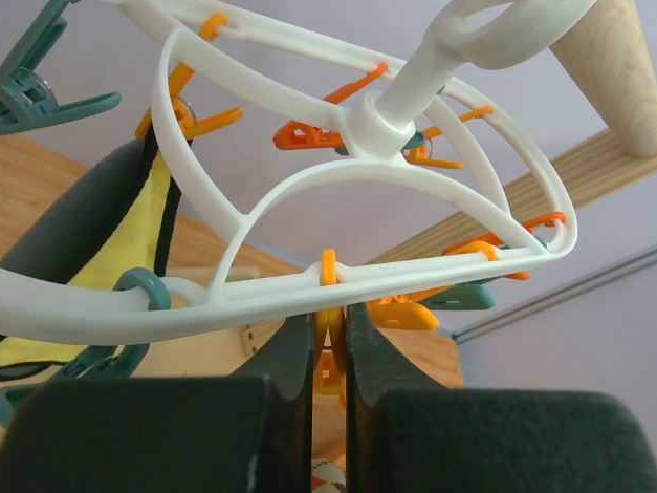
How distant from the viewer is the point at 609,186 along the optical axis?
0.307m

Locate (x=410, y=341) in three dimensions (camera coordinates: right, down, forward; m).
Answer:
(0.189, 0.219, 0.940)

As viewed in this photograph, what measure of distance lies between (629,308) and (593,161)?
0.703 metres

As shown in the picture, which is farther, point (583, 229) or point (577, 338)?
point (577, 338)

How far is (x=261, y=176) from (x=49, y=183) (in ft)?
0.946

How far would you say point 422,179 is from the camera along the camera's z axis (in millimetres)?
161

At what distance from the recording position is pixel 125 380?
34mm

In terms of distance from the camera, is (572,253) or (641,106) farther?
(572,253)

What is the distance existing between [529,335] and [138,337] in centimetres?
105.1

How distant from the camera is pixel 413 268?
0.137m

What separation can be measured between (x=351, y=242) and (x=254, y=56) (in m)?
0.389

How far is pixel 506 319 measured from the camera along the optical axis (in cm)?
102.5

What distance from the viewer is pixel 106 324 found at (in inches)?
3.65

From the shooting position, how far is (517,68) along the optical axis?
1.695 ft

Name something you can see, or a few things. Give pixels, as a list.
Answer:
- black-and-yellow sock (130, 234)
- orange clip (329, 349)
- hanger (308, 202)

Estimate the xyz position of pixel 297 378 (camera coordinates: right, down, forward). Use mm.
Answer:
(-6, 24, 75)

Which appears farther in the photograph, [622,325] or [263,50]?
[622,325]

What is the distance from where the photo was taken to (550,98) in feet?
1.815
